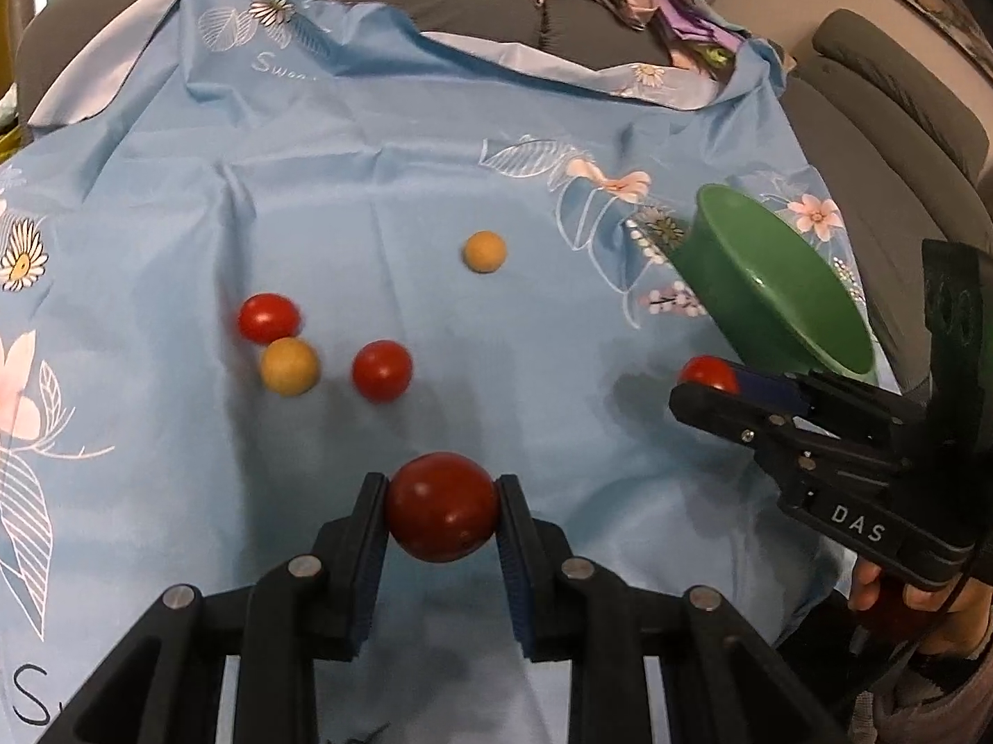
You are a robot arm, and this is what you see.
1. Could you tell me the width of the red tomato at 439,501 (inches)?
1.2
2. What's farther from the viewpoint: the red tomato at 439,501 or the blue flowered cloth?
blue flowered cloth
